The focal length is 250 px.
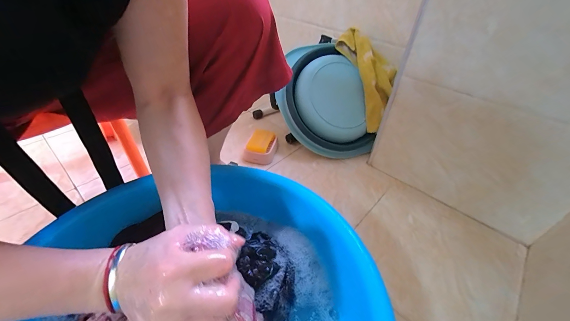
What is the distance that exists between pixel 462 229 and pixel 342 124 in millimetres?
406

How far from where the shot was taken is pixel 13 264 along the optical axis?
19.9cm

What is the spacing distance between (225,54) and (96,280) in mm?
282

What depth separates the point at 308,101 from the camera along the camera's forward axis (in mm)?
746

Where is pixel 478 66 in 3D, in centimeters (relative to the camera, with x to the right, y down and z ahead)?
(35.7, -17.3, 46.6)

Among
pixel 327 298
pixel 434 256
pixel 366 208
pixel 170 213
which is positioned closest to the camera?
pixel 170 213

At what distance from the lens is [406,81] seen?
1.958 feet

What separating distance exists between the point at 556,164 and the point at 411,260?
0.366 m

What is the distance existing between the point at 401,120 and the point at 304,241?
422mm

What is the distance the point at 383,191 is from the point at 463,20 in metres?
0.408

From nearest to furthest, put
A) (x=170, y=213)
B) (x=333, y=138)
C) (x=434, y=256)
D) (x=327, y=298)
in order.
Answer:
(x=170, y=213)
(x=327, y=298)
(x=434, y=256)
(x=333, y=138)

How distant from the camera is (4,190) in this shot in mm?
625

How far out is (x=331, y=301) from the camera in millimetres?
401

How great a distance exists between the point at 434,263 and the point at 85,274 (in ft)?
1.982

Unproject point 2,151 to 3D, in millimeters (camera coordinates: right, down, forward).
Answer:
(-377, -12, 336)

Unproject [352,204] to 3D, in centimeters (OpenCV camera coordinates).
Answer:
(17.9, 11.6, 66.8)

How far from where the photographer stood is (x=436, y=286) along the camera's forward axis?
50.5 centimetres

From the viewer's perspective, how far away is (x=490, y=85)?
476mm

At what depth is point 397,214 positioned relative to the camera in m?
0.634

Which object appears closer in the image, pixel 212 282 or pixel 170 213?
pixel 212 282

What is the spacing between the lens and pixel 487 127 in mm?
540

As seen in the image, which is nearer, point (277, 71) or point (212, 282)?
point (212, 282)

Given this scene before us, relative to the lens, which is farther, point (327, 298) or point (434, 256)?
point (434, 256)
